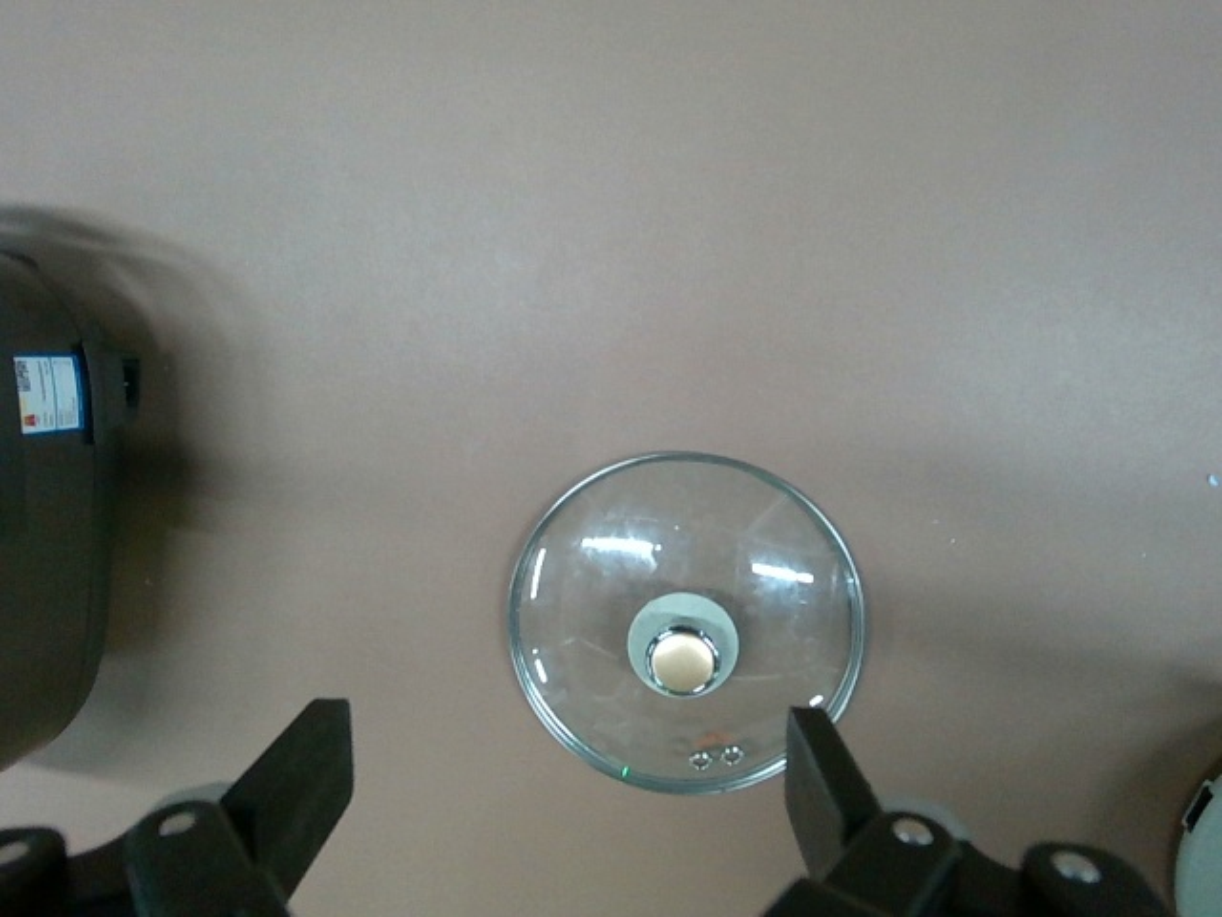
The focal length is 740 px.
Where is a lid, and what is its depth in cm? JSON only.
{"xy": [684, 623], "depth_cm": 45.6}
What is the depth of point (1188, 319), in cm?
44.7
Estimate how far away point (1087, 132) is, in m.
0.439
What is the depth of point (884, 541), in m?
0.484
